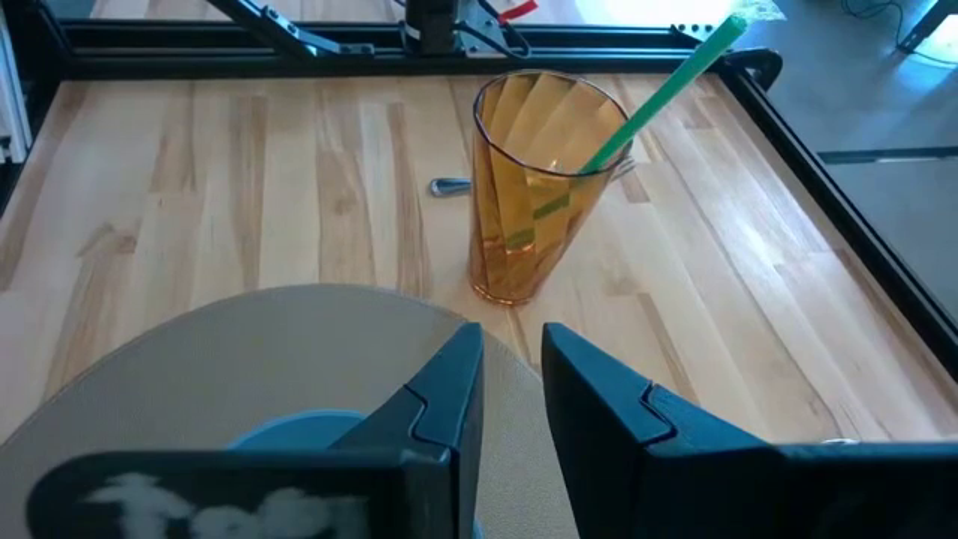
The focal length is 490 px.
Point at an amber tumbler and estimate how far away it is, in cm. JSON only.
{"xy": [547, 117], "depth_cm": 31.5}
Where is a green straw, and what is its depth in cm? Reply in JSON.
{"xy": [734, 27], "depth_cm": 20.9}
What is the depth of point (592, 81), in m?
0.571
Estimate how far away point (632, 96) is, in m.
0.563
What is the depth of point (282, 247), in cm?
38.6
